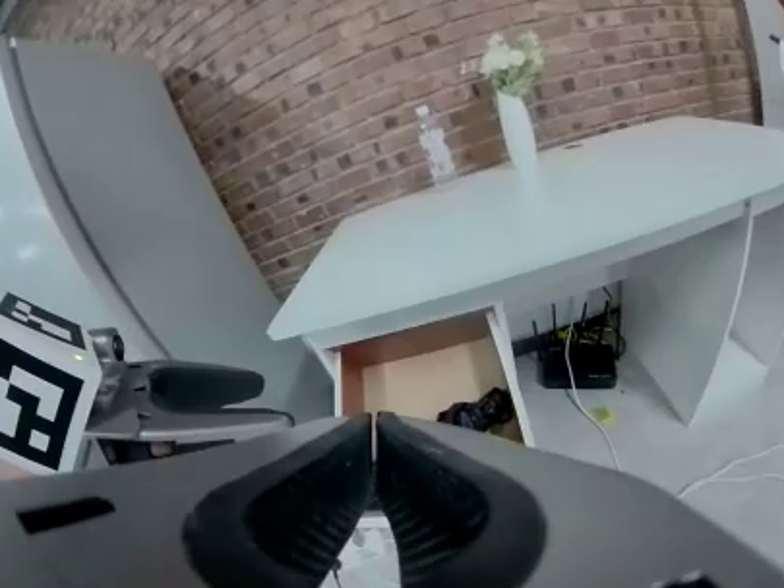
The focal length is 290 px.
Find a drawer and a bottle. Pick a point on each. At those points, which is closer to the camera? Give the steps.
Drawer: pixel (421, 370), depth ≈ 54.3 cm
Bottle: pixel (432, 142), depth ≈ 68.2 cm
Depths: 54.3 < 68.2
Closer to the camera: drawer
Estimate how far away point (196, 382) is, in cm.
19.0
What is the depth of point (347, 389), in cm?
50.0
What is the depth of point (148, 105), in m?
0.617
